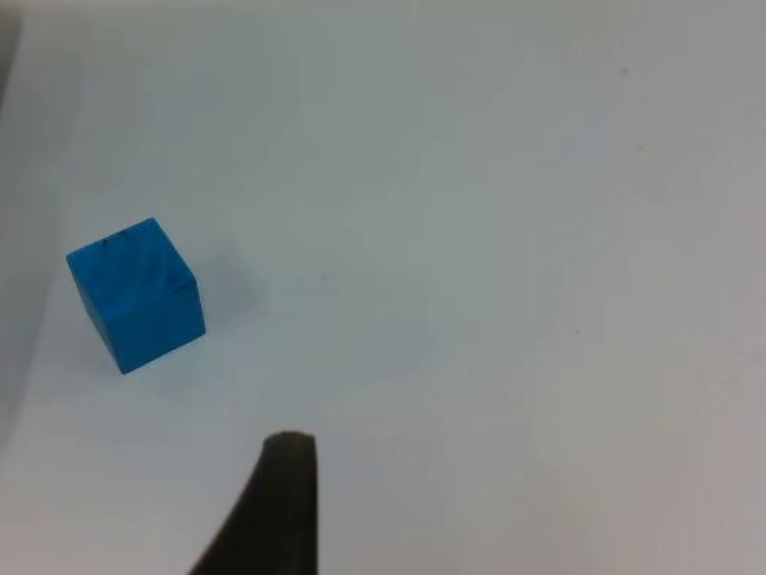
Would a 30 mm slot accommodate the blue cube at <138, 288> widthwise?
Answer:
no
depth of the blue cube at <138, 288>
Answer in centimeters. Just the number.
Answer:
42.5
